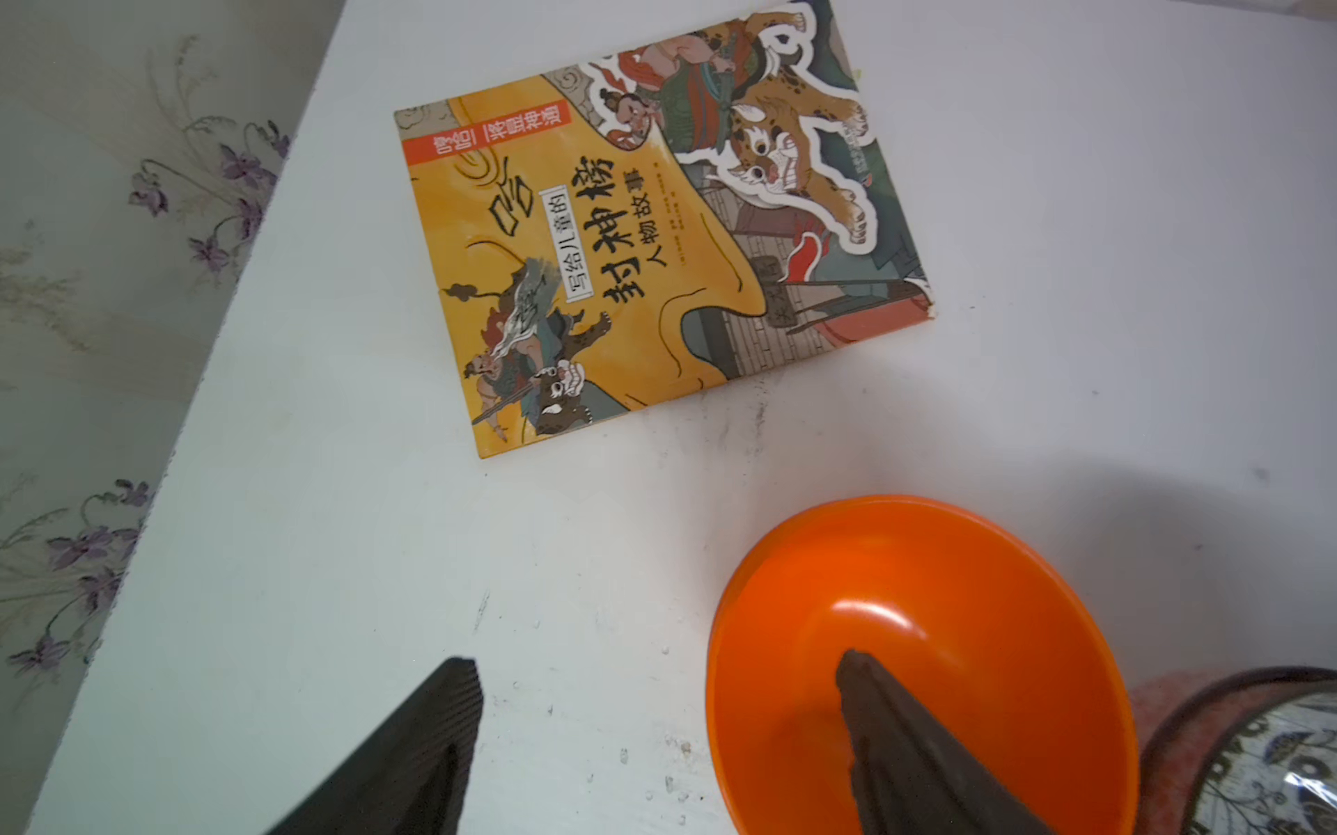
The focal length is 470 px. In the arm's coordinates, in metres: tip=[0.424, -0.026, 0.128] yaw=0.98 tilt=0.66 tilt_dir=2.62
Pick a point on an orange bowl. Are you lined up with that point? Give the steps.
Orange bowl: pixel (898, 578)
Where the gripper would land if lowered vertically: (674, 582)
Error right in the picture ~ 0.082 m
Error up in the picture ~ 0.008 m
Picture right, in the arm's axes = (cos(yaw), sin(yaw)) = (cos(0.98), sin(0.98)) = (0.557, 0.830)
Picture up, in the arm's axes = (-sin(yaw), cos(yaw)) = (-0.830, 0.557)
Move = error right * picture right + error up * picture up = 0.082 * (0.557, 0.830) + 0.008 * (-0.830, 0.557) = (0.039, 0.073) m
Target = tip + move = (0.424, -0.026) + (0.039, 0.073) = (0.463, 0.047) m
Distance to move = sqrt(0.039**2 + 0.073**2) = 0.083 m
Lined up (within 0.02 m)? 0.083 >= 0.02, so no
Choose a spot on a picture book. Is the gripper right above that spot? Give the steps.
Picture book: pixel (666, 230)
Where the gripper would land if lowered vertically: (674, 582)
Error right in the picture ~ -0.002 m
Error up in the picture ~ 0.160 m
Picture right, in the arm's axes = (cos(yaw), sin(yaw)) = (cos(0.98), sin(0.98)) = (0.557, 0.830)
Picture up, in the arm's axes = (-sin(yaw), cos(yaw)) = (-0.830, 0.557)
Move = error right * picture right + error up * picture up = -0.002 * (0.557, 0.830) + 0.160 * (-0.830, 0.557) = (-0.134, 0.087) m
Target = tip + move = (0.424, -0.026) + (-0.134, 0.087) = (0.290, 0.061) m
Distance to move = sqrt((-0.134)**2 + 0.087**2) = 0.160 m
Lined up (within 0.02 m)? 0.160 >= 0.02, so no
